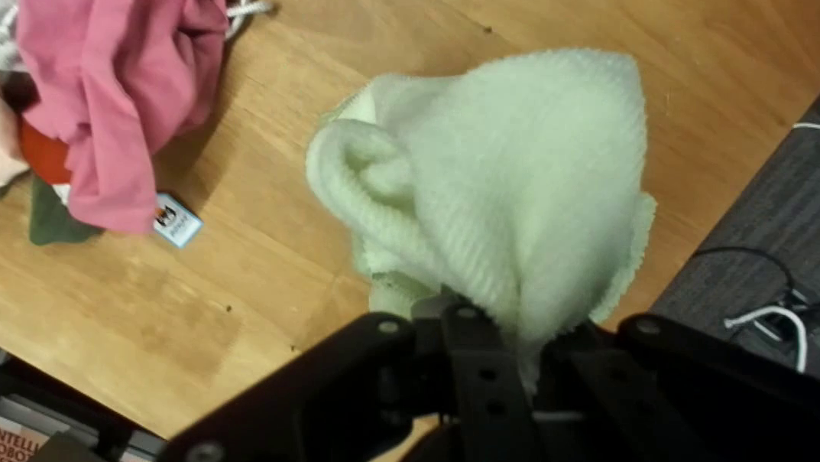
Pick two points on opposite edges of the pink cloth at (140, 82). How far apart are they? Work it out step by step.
Physical size ≈ 12.0 cm
Endpoints: (34, 81), (216, 83)
Size in the image = √((216 - 34)² + (83 - 81)²) = 182 px
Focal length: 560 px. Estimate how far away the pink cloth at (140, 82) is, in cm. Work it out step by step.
Distance from the camera = focal length × physical size / size in the image = 560 × 12.0 / 182 = 36.9 cm
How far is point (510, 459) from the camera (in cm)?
7.5
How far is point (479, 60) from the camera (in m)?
0.42
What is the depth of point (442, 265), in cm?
14.1
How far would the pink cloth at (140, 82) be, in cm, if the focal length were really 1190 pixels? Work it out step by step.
Distance from the camera = focal length × physical size / size in the image = 1190 × 12.0 / 182 = 78.5 cm
